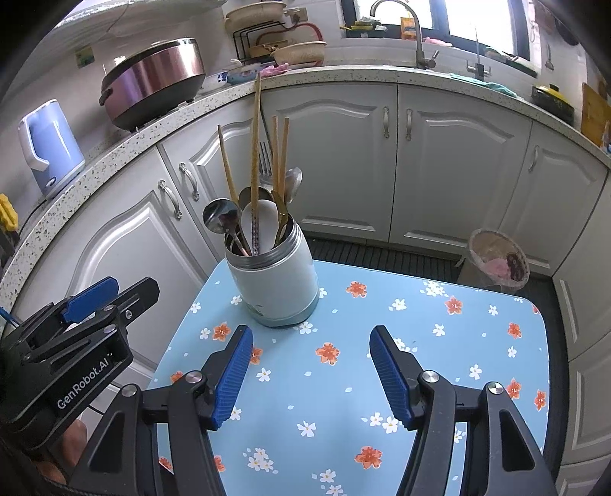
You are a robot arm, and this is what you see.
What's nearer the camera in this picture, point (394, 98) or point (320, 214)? point (394, 98)
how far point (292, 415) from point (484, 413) 0.231 meters
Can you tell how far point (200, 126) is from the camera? 0.462 meters
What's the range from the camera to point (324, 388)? 0.252 meters
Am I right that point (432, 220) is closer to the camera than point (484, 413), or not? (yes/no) no
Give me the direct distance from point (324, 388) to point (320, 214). 0.836 meters
